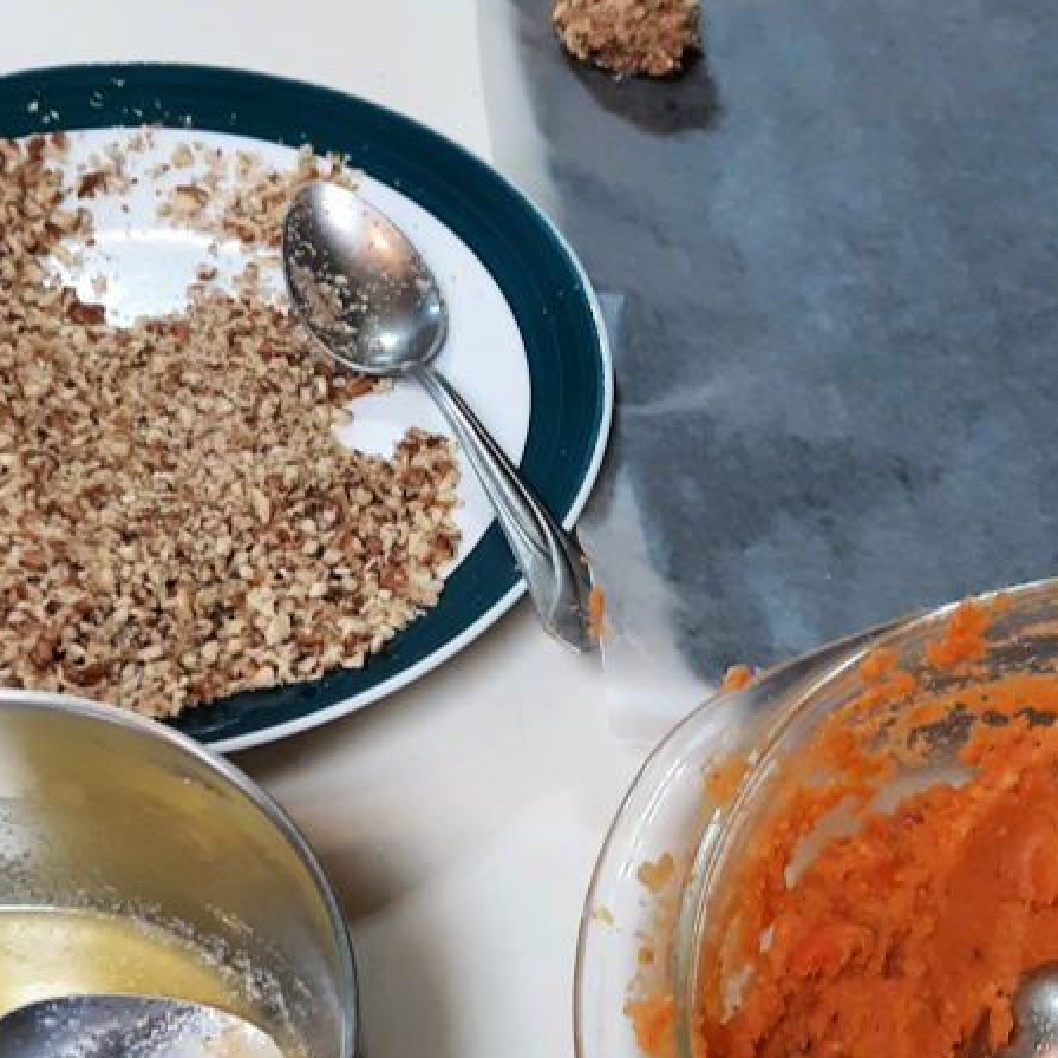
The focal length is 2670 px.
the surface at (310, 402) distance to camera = 73.9 centimeters
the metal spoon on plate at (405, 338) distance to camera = 74.1 centimeters
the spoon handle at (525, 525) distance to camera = 69.9 centimeters
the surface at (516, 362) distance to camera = 75.1 centimeters
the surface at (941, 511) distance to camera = 76.5 centimeters
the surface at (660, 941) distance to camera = 58.8 centimeters
